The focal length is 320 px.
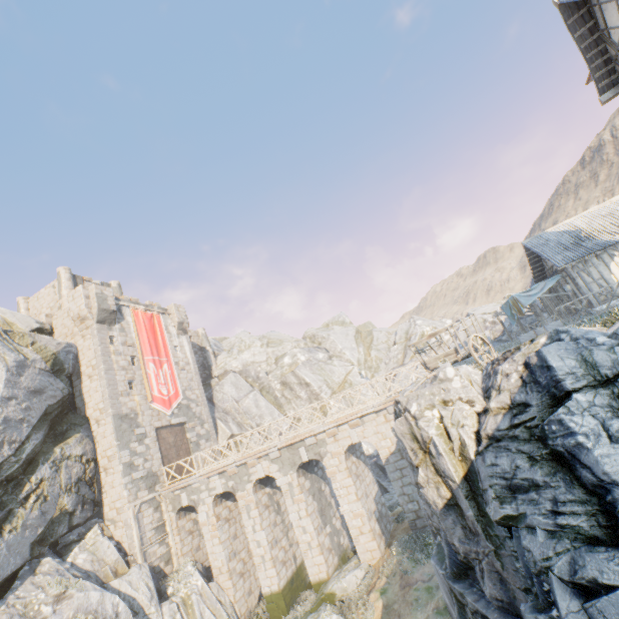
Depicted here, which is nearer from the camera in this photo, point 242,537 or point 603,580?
point 603,580

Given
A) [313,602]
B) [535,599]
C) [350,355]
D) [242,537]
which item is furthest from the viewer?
[350,355]

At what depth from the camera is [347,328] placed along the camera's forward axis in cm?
4313

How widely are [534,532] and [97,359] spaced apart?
24.2 metres

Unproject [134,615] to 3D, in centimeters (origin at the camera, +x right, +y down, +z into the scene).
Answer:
(-797, 1396, 1452)

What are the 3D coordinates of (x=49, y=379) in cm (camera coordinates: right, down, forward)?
(-1545, 416, 1898)

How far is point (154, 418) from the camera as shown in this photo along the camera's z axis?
75.1 feet

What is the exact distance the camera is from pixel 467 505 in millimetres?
6585

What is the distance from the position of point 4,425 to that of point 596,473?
21338 mm

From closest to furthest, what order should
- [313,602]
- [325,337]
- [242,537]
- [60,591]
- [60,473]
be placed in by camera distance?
[60,591] < [313,602] < [60,473] < [242,537] < [325,337]

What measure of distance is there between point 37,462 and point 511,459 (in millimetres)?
21207

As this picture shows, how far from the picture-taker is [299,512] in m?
17.3

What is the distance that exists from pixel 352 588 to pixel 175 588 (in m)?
9.99

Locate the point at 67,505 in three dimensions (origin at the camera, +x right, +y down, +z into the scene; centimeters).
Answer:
(-1275, 1034, 1680)

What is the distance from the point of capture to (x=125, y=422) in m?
20.8

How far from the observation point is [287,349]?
4103cm

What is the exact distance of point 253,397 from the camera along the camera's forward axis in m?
33.6

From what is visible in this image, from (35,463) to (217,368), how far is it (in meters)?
20.0

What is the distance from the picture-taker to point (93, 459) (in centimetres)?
1959

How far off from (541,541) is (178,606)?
781 inches

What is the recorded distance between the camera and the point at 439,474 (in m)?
7.60

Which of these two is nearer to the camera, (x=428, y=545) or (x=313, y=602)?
(x=428, y=545)

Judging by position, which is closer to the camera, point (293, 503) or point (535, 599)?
point (535, 599)
